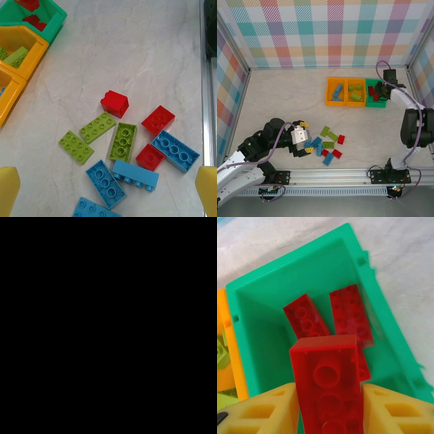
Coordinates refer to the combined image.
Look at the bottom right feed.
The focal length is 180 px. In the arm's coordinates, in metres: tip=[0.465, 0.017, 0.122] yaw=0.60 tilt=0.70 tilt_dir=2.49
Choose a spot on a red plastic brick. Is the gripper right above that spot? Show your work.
Red plastic brick: at (328, 393)
Spot straight below the gripper: (329, 392)
Gap right in the picture ≈ 0.001 m
Gap up in the picture ≈ 0.001 m
Picture right, in the arm's axes = (cos(yaw), sin(yaw)) = (cos(0.60), sin(0.60)) = (0.825, 0.565)
Picture up, in the arm's axes = (-sin(yaw), cos(yaw)) = (-0.565, 0.825)
Move = gap right * picture right + gap up * picture up = 0.001 * (0.825, 0.565) + 0.001 * (-0.565, 0.825) = (0.000, 0.001) m
Target = tip + move = (0.465, 0.017) + (0.000, 0.001) = (0.465, 0.018) m
Length of the move = sqrt(0.000^2 + 0.001^2) = 0.001 m
Lined up (within 0.02 m)? 0.001 < 0.02, so yes
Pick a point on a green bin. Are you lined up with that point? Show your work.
Green bin: at (320, 267)
Spot straight below the gripper: (329, 392)
Gap right in the picture ≈ -0.019 m
Gap up in the picture ≈ 0.099 m
Picture right, in the arm's axes = (cos(yaw), sin(yaw)) = (cos(0.60), sin(0.60)) = (0.825, 0.565)
Picture up, in the arm's axes = (-sin(yaw), cos(yaw)) = (-0.565, 0.825)
Move = gap right * picture right + gap up * picture up = -0.019 * (0.825, 0.565) + 0.099 * (-0.565, 0.825) = (-0.072, 0.071) m
Target = tip + move = (0.465, 0.017) + (-0.072, 0.071) = (0.393, 0.088) m
Length of the move = sqrt((-0.072)^2 + 0.071^2) = 0.101 m
Lined up (within 0.02 m)? 0.101 >= 0.02, so no
